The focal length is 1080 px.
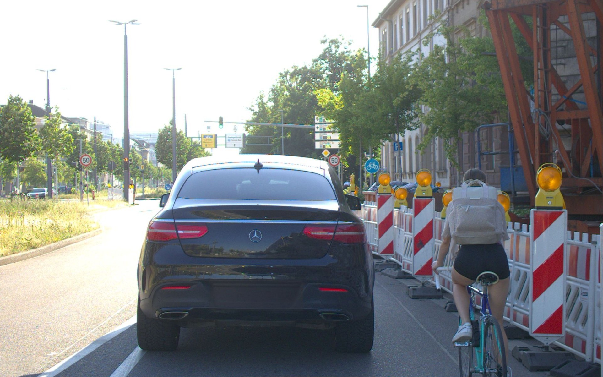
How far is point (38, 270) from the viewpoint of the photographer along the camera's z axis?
1757 centimetres

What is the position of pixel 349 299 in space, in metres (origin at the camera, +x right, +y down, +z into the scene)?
(0.38, 0.88, 8.30)

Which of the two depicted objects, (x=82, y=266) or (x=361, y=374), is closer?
(x=361, y=374)

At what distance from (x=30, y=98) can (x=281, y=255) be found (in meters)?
43.1

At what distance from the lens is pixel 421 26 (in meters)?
60.7

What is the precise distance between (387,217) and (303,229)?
980 cm

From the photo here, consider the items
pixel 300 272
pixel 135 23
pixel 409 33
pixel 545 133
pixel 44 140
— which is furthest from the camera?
pixel 135 23

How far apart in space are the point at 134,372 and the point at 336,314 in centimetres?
166

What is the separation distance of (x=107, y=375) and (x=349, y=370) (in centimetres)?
190

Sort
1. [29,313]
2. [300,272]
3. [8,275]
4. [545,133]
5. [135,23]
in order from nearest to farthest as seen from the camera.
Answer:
[300,272] → [29,313] → [545,133] → [8,275] → [135,23]

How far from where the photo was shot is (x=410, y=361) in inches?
363

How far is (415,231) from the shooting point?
16.6 metres

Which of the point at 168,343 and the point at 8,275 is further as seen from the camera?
the point at 8,275

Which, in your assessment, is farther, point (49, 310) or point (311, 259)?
point (49, 310)

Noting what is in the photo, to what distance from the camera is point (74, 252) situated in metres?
21.9

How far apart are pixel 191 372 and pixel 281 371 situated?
0.71m

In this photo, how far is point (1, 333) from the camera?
1047 cm

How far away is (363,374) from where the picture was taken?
337 inches

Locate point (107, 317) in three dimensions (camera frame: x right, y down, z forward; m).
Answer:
(-2.12, 1.45, 11.84)

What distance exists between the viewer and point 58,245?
22.6m

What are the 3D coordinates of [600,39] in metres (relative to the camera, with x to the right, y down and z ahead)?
(4.51, -2.17, 16.12)

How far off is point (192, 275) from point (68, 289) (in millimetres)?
6845

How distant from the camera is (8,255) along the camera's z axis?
19493mm
